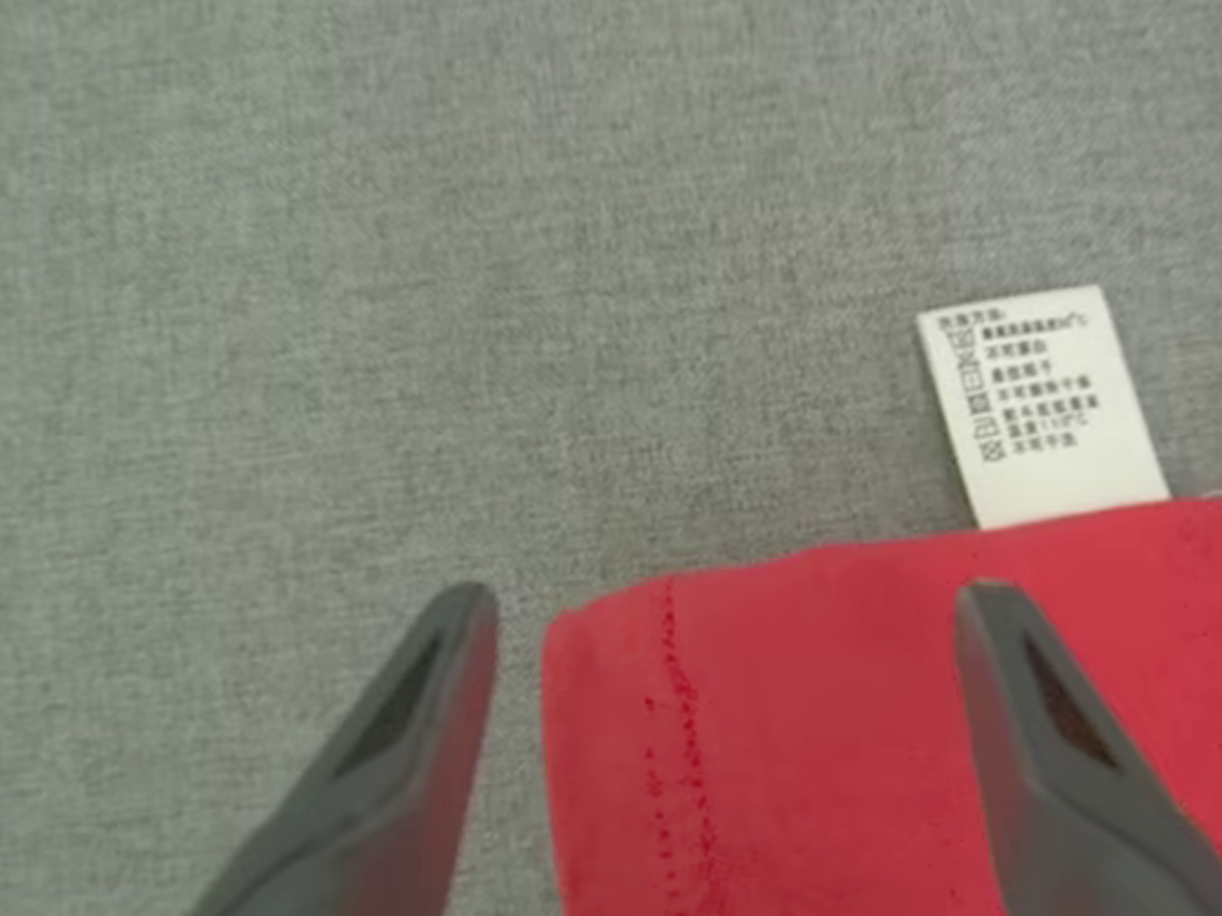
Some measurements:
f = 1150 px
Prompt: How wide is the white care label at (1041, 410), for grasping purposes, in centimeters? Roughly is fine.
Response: roughly 2 centimeters

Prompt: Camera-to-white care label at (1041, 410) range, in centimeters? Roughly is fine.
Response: roughly 14 centimeters

